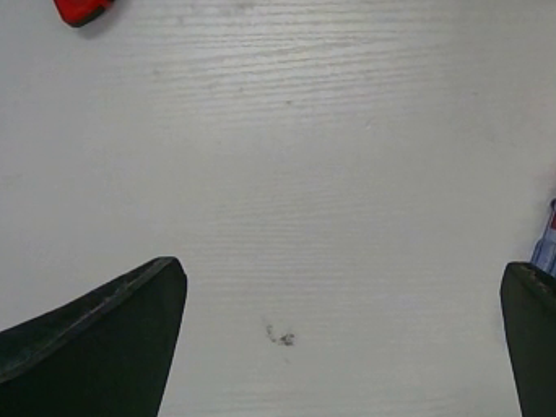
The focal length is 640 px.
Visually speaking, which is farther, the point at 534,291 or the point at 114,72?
the point at 114,72

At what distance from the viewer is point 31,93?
37.7 centimetres

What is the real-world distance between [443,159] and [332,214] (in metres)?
0.067

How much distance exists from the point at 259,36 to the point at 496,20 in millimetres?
130

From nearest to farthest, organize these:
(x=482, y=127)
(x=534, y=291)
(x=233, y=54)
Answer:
(x=534, y=291) → (x=482, y=127) → (x=233, y=54)

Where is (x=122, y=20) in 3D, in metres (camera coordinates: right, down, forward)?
(-0.086, -0.106, 0.368)

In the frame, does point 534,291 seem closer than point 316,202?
Yes

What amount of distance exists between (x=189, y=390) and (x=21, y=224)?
0.133 m

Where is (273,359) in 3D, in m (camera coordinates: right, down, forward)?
(-0.001, 0.083, 0.353)

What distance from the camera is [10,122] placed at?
37.9 cm

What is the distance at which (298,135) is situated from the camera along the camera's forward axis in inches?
13.79

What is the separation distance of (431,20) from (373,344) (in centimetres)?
18.0

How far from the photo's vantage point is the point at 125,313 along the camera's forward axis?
11.9cm

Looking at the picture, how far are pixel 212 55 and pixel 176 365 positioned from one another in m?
0.173

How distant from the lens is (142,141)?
14.40 inches

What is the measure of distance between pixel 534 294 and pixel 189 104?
0.273 metres

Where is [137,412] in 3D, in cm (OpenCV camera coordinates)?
(-2.6, 3.9, 12.6)

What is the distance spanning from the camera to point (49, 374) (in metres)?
0.092

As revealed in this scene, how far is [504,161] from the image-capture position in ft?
1.084

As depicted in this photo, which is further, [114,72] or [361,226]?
[114,72]

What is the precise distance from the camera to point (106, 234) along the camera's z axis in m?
0.370

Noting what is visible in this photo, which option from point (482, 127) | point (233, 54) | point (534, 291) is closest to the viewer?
point (534, 291)

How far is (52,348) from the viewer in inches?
3.75
